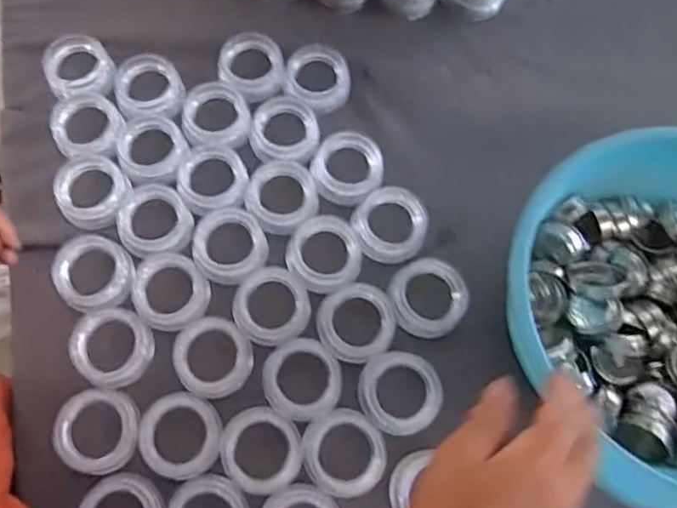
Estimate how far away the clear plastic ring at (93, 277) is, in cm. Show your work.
Edge pixels: (51, 272), (134, 272)
Physical size ≈ 7.5 cm
Size in pixels = 134 - 51 = 83 px
Focal length ≈ 600 px
Distance from the camera = focal length × physical size / size in pixels = 600 × 7.5 / 83 = 54.2 cm
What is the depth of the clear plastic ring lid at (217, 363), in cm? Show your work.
Edge pixels: (212, 316), (212, 400)
Physical size ≈ 7.2 cm
Size in pixels = 400 - 316 = 84 px
Distance from the camera = focal length × physical size / size in pixels = 600 × 7.2 / 84 = 51.4 cm
